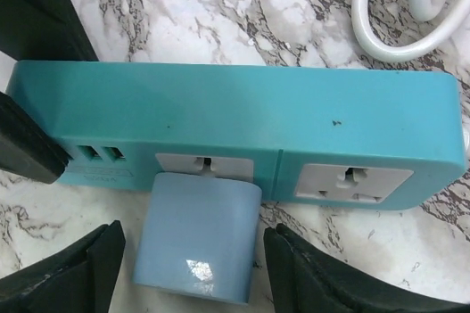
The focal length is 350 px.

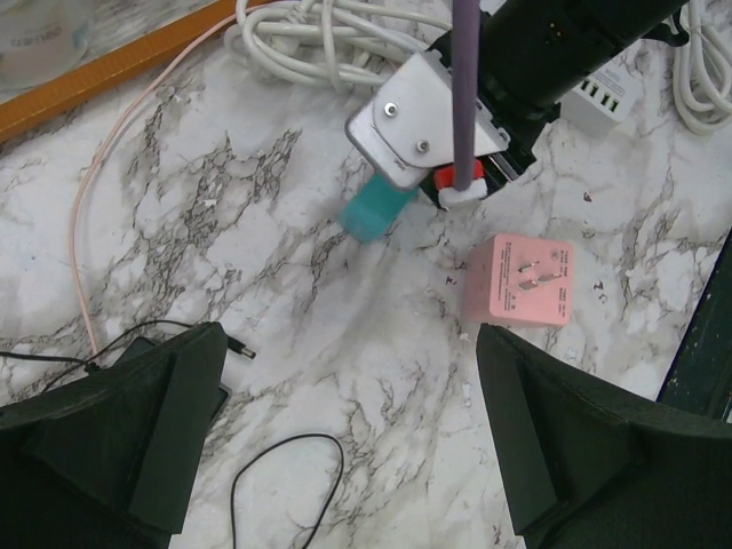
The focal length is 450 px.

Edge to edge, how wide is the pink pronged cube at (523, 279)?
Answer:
About 7.9 cm.
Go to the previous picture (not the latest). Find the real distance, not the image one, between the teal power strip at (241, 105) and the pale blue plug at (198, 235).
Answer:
About 4.5 cm.
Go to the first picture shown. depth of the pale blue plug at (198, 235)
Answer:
About 11.8 cm.
